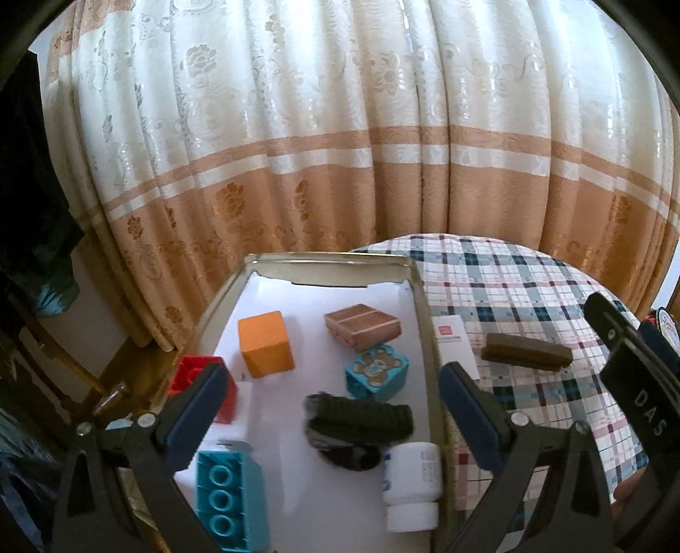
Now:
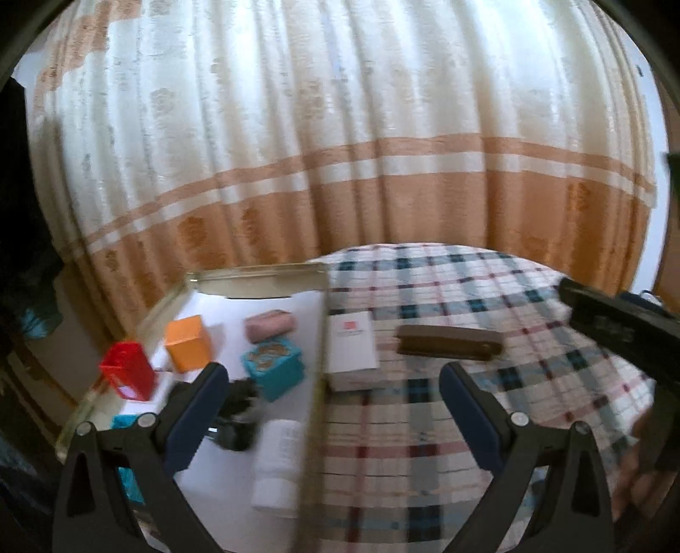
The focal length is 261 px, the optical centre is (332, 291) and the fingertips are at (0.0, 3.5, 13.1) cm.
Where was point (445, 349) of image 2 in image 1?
[522, 358]
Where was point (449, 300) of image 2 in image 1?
[518, 305]
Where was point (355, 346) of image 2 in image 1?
[454, 354]
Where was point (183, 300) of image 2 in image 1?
[241, 284]
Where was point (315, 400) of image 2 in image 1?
[437, 418]
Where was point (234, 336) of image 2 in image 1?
[314, 334]
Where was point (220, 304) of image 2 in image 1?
[286, 291]
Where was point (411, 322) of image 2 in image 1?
[491, 328]
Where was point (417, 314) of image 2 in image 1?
[493, 318]
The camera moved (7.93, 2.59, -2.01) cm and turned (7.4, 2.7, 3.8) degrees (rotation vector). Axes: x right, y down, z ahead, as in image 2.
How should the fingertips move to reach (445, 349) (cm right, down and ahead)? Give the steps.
In image 1: (522, 358)
Lens distortion: too large to triangulate
Estimated depth: about 20.9 cm
Right of the camera: about 9.9 cm
Down from the camera: about 5.1 cm
From the fingertips = (right, down, depth) - fingertips = (9.9, 5.1, 20.9) - (0.0, 3.5, 13.1) = (9.9, 1.6, 7.8) cm
If I closed now, would that point be between the fingertips? no
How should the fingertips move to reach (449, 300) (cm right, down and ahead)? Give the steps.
In image 1: (518, 305)
Lens distortion: too large to triangulate
Estimated depth: about 28.5 cm
Right of the camera: about 13.8 cm
Down from the camera: about 1.0 cm
From the fingertips = (right, down, depth) - fingertips = (13.8, 1.0, 28.5) - (0.0, 3.5, 13.1) = (13.8, -2.5, 15.4) cm
If I closed now, would that point be between the fingertips? no
